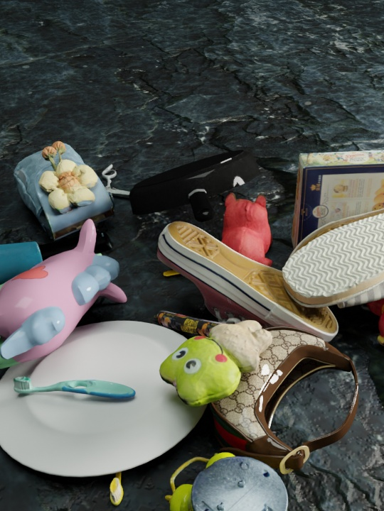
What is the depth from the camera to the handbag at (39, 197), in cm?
101.2
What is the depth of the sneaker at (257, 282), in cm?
79.1
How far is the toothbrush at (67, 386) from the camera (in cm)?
68.6
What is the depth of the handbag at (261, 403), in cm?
66.1
